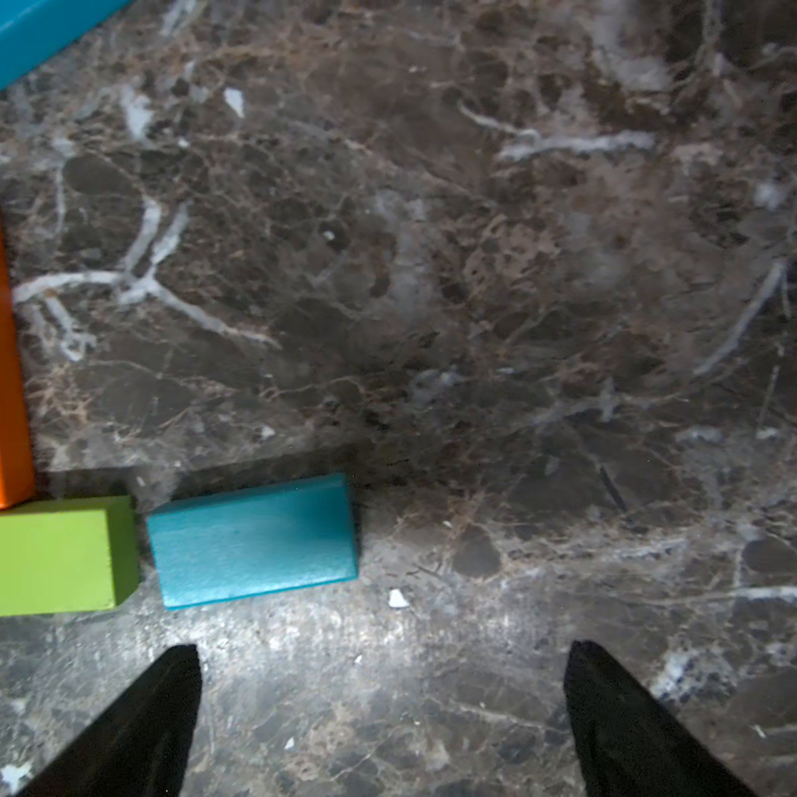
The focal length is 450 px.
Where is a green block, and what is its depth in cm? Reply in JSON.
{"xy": [44, 557], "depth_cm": 13.6}
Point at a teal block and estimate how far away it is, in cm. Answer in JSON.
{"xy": [260, 540], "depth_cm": 13.6}
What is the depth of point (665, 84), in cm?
13.8
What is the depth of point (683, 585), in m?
0.151
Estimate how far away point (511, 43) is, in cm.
13.7
